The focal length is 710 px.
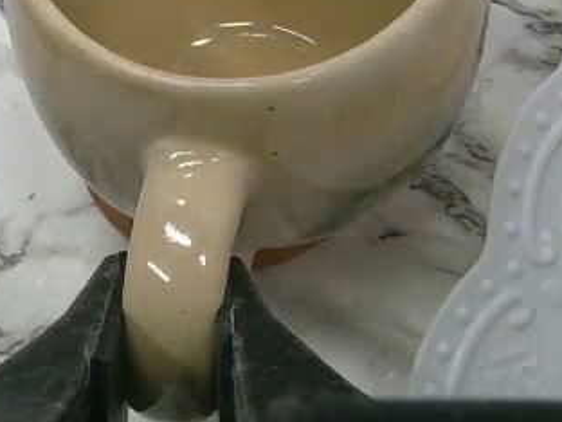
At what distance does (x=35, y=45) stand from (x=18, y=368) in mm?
60

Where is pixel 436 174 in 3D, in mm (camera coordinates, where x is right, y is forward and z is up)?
(44, 205, 11)

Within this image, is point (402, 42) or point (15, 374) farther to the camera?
point (402, 42)

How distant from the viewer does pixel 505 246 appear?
159 millimetres

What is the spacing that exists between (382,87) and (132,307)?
5.4 cm

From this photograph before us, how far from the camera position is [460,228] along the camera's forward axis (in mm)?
199

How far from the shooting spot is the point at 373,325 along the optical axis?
188 mm

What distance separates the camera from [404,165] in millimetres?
137

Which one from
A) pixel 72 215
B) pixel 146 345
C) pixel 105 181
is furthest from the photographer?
pixel 72 215

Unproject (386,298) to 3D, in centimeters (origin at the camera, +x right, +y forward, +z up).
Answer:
(2.7, 19.1, -2.3)

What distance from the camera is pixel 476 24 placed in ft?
0.430

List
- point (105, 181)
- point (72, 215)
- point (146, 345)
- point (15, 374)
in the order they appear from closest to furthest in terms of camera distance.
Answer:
point (15, 374) < point (146, 345) < point (105, 181) < point (72, 215)

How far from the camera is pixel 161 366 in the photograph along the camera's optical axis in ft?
0.364

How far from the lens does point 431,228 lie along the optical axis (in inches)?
7.83

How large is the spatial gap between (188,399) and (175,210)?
3.1cm

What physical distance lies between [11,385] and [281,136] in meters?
0.057

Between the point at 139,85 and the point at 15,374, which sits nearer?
the point at 15,374

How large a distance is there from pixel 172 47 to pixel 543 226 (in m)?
0.098

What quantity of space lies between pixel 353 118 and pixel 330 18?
0.071 meters

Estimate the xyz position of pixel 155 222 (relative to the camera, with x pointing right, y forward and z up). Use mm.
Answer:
(-20, 113, -2)

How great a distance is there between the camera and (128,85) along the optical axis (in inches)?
4.38

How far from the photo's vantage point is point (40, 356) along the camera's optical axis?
94mm

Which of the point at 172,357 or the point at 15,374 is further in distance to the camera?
the point at 172,357
